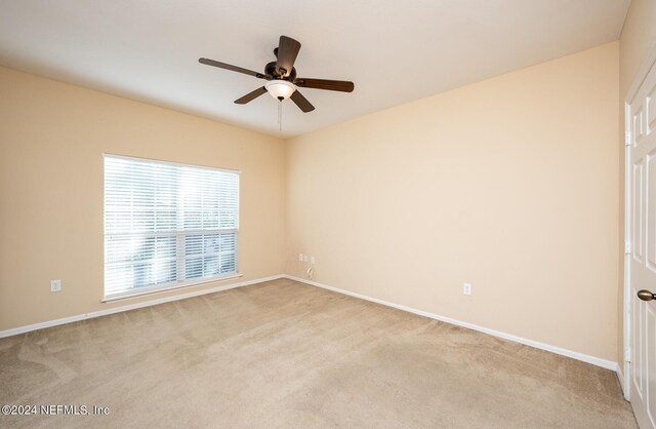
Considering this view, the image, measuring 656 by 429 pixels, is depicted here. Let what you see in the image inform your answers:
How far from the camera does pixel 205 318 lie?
3.36 metres

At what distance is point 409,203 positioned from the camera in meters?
3.63

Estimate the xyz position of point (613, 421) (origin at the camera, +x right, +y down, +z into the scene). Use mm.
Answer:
(1749, 1266, 1722)

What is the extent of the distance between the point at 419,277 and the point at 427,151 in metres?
1.57

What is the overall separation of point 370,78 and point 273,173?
286 centimetres

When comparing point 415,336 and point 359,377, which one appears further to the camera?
point 415,336

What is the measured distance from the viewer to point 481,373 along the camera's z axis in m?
2.24

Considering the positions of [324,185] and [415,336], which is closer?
[415,336]

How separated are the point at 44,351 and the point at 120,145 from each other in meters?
2.35

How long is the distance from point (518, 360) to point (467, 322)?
694 millimetres

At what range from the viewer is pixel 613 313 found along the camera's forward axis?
90.7 inches

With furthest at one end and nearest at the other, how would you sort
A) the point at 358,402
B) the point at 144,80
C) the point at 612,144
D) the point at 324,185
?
1. the point at 324,185
2. the point at 144,80
3. the point at 612,144
4. the point at 358,402

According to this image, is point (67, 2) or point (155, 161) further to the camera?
point (155, 161)

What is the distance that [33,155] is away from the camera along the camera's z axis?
3.00m

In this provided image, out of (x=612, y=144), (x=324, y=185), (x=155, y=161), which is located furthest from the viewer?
(x=324, y=185)

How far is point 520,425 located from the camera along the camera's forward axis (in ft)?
5.56

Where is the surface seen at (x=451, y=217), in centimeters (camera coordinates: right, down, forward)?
(142, 3, 324)

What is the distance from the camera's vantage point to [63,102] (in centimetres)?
316

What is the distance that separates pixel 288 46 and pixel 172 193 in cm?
307

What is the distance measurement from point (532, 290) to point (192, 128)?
4.72m

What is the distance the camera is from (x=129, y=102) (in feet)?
11.9

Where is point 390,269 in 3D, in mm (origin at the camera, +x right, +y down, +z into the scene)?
(850, 752, 3852)

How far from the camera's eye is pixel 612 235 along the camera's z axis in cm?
230
